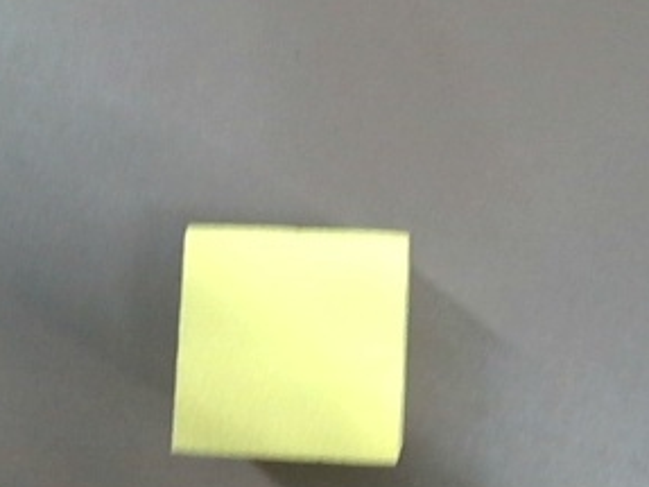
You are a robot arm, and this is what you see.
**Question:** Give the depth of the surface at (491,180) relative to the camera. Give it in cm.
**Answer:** 29.1

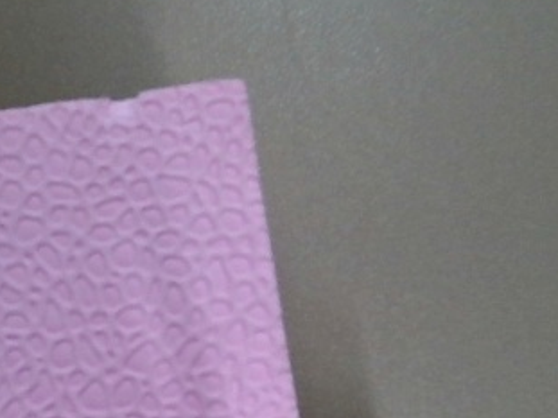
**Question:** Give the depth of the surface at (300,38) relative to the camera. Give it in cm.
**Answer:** 18.5

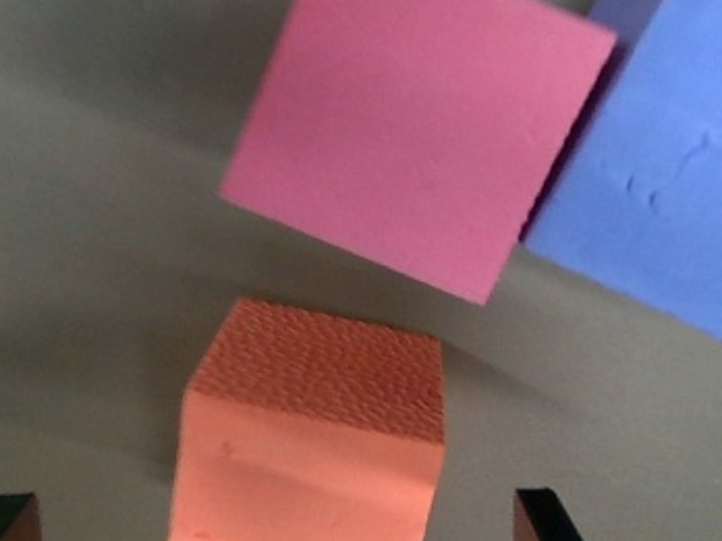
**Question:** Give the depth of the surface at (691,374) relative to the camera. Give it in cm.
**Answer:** 22.8

